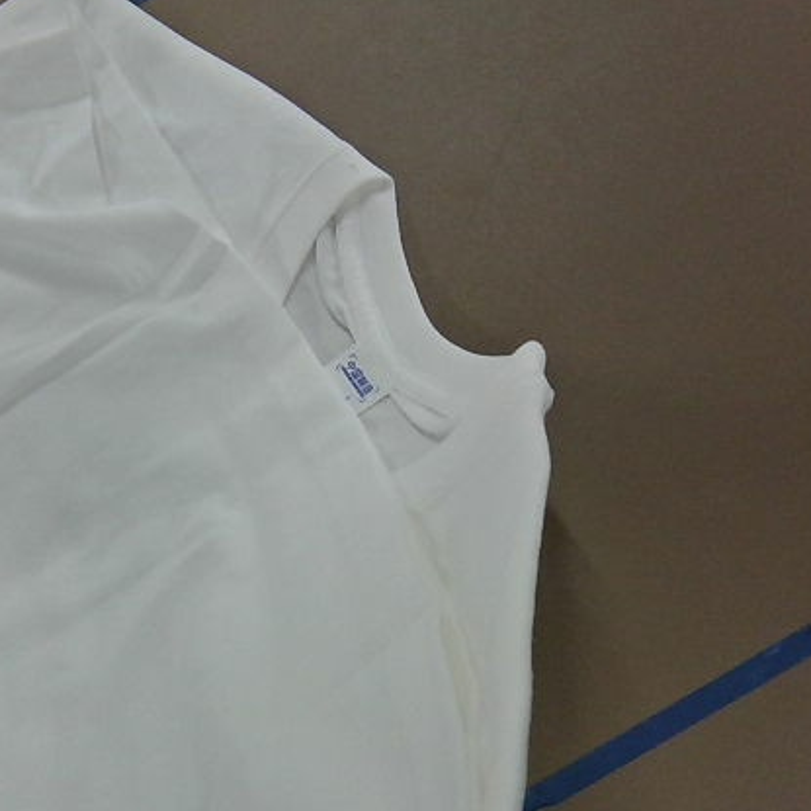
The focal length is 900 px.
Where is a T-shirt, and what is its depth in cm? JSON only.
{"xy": [153, 520], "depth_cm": 36.3}
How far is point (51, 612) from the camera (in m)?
0.367
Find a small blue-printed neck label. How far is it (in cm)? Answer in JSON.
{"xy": [358, 382], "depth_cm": 34.9}
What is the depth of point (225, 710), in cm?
33.7
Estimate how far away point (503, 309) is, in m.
0.367
